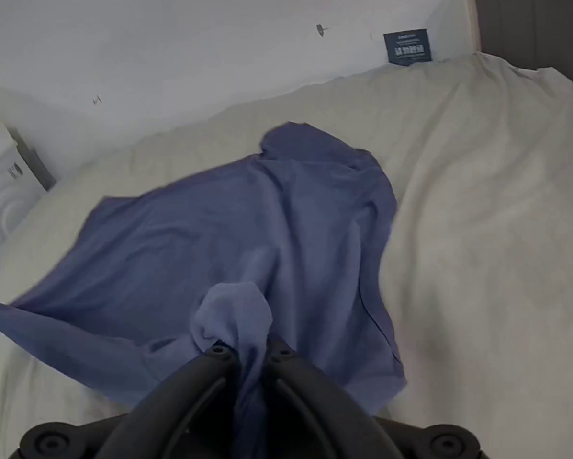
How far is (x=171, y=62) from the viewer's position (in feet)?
2.776

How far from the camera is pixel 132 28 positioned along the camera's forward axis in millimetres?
735

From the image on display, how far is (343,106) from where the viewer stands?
24.03 inches

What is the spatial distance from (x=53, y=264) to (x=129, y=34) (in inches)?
35.41

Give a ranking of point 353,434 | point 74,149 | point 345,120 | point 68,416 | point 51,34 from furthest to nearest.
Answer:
point 74,149 → point 51,34 → point 345,120 → point 68,416 → point 353,434

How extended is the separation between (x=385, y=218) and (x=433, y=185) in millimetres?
94

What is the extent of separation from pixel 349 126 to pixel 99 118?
113.1 centimetres

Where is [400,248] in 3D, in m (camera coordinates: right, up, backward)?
(0.123, -0.021, -0.278)

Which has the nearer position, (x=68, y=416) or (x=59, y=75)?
(x=68, y=416)

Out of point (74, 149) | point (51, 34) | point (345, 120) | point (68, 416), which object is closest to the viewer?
point (68, 416)

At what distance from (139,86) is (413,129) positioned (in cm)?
103.3

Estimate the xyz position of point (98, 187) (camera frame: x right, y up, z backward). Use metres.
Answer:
(-0.592, 0.130, -0.714)

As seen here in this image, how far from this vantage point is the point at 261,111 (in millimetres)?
755

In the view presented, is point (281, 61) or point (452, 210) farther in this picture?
point (281, 61)

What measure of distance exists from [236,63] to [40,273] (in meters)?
0.919

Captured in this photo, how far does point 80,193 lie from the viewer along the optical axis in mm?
743

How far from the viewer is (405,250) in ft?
0.903

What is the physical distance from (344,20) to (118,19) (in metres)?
0.859

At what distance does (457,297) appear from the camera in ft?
0.730

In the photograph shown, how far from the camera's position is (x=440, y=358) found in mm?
191

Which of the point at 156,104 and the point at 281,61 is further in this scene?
the point at 156,104

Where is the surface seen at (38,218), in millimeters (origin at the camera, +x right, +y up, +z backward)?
(-952, 33, -750)

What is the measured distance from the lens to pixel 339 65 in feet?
2.834
